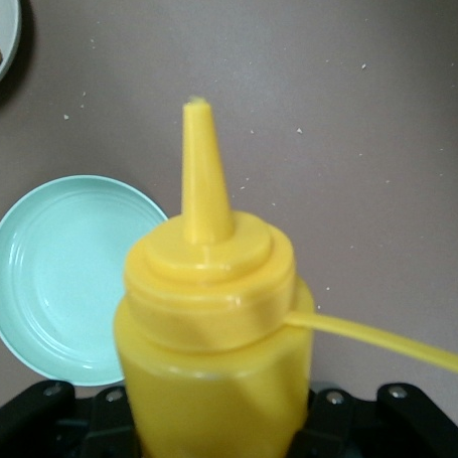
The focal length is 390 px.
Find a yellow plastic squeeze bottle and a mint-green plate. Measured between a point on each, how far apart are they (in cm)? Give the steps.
Yellow plastic squeeze bottle: pixel (216, 369), depth ≈ 8.1 cm
Mint-green plate: pixel (53, 290), depth ≈ 38.6 cm
Gap in the image plane ≈ 20.1 cm
Depth gap = 38.6 − 8.1 = 30.5 cm
Distance = √(gap in the image plane² + depth gap²) = √(20.1² + 30.5²) = 36.5 cm
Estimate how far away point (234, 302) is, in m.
0.077
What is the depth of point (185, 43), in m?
0.384
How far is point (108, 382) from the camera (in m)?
0.362
